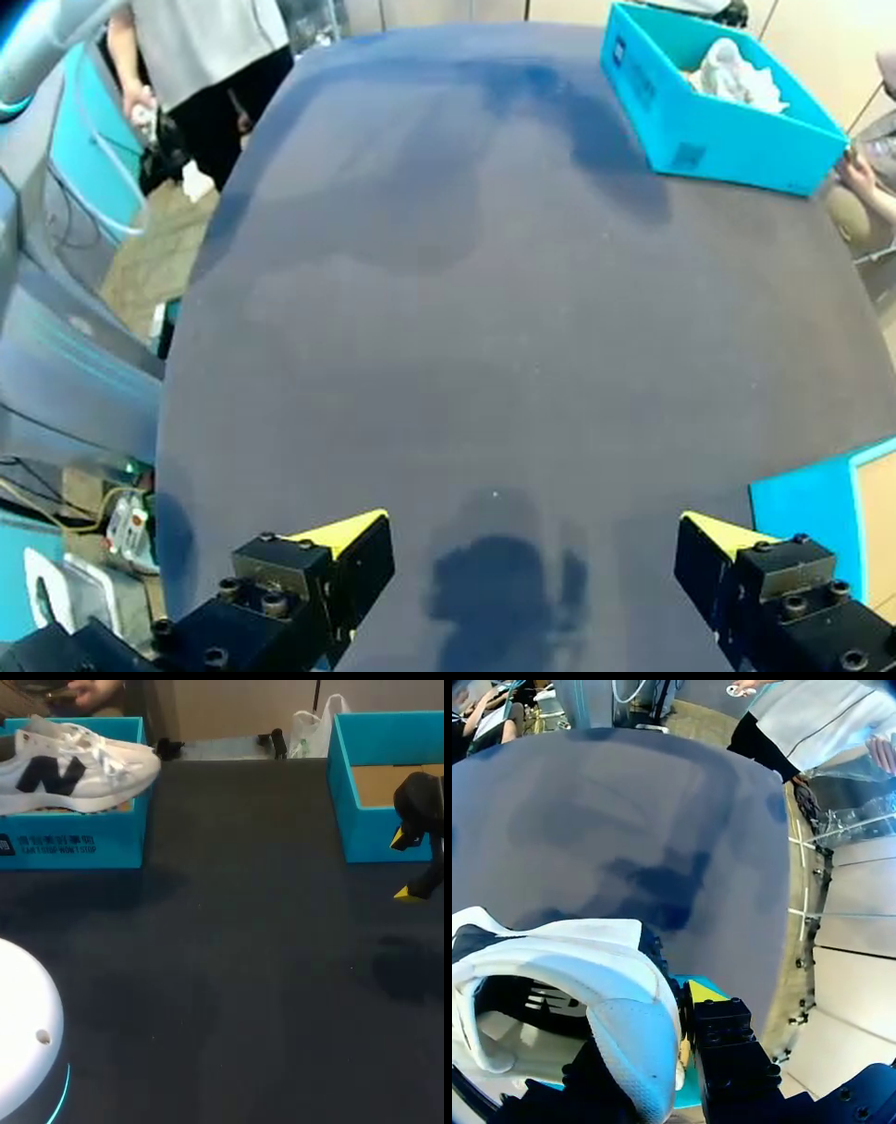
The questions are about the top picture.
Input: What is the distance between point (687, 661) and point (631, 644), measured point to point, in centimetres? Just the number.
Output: 6.5
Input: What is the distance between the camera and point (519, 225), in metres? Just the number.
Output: 0.434
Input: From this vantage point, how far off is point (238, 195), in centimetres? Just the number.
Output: 53.0
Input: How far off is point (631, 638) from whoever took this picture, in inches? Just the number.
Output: 9.6
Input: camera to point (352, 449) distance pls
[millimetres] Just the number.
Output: 350
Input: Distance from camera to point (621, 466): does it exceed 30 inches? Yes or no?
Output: No.
